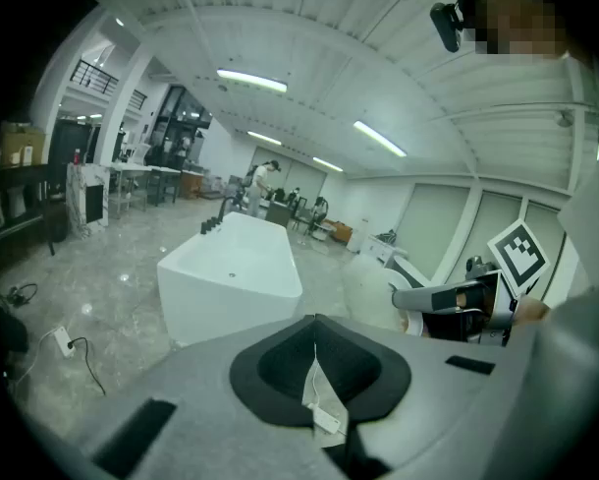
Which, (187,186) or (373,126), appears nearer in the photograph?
(373,126)

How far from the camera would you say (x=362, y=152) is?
3.63 metres

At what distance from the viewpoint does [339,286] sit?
2.15 metres

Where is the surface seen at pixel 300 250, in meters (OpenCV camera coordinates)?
(0.030, 0.213, 3.056)

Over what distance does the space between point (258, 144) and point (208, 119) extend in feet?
8.61

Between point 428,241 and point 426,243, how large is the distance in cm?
6.0

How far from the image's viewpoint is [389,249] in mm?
2894

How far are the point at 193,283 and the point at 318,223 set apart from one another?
417.2 centimetres

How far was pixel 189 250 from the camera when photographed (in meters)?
0.74

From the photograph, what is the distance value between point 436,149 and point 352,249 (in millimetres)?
3423

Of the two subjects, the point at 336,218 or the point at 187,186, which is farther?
the point at 336,218

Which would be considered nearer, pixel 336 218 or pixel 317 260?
pixel 317 260

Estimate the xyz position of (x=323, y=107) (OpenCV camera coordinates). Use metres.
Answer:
(0.435, -2.651, 2.385)

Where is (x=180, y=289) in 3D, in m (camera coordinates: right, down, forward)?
(-0.576, 0.234, 0.597)

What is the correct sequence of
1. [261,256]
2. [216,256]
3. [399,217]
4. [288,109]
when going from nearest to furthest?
1. [216,256]
2. [261,256]
3. [288,109]
4. [399,217]

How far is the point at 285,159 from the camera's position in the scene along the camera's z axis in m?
5.68

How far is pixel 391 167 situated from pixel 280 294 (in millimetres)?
4672

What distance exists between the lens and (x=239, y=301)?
68.9 centimetres

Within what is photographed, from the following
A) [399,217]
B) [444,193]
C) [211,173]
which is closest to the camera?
[444,193]

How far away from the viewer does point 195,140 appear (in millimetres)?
5000

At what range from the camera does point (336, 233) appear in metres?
5.06

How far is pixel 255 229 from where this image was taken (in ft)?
6.29

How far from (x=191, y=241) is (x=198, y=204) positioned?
363.2 cm
